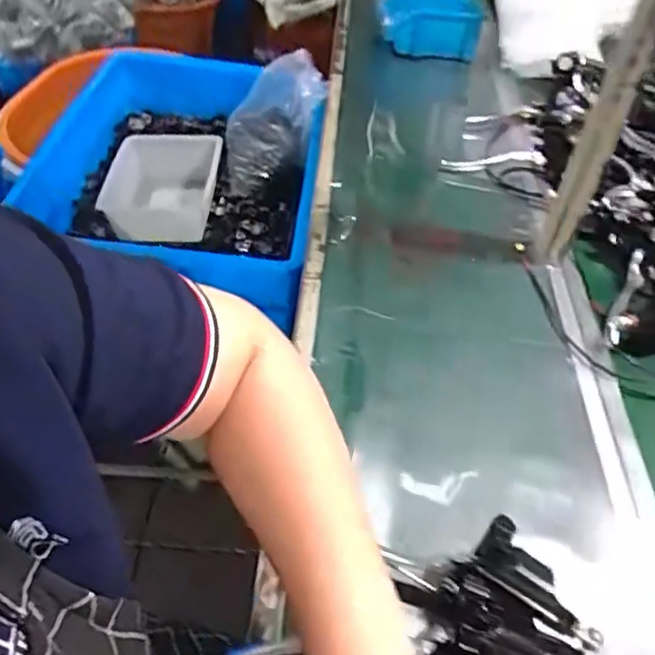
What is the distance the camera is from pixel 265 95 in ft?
3.356

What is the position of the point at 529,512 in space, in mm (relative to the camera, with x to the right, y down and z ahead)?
(167, 153, 536)

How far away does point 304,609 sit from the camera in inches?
13.44

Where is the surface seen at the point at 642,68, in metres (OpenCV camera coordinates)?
(0.280, -0.230, 0.577)

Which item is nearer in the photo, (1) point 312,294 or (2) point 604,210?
(1) point 312,294

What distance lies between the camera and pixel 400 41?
1.225 metres

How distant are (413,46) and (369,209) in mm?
521

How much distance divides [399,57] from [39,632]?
1214mm

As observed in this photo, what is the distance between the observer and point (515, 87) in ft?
3.805

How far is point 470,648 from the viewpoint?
0.410 meters

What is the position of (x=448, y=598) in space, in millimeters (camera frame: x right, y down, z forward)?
(84, 188, 450)

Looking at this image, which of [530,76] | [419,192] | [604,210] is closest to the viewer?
[604,210]

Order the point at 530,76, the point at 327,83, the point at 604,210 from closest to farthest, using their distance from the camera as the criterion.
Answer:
the point at 604,210 < the point at 327,83 < the point at 530,76

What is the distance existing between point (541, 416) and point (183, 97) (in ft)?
3.039

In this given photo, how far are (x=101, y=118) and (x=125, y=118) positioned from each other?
0.188 ft

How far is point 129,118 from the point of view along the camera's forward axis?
1176 mm

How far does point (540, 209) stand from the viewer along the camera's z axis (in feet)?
2.796

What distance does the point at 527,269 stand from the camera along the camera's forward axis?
76.1cm

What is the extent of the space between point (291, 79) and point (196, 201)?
9.48 inches

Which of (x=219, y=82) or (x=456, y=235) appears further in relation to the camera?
(x=219, y=82)

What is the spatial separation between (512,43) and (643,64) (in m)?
0.997

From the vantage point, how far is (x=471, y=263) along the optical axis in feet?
2.515

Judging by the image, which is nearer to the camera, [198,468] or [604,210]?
[604,210]
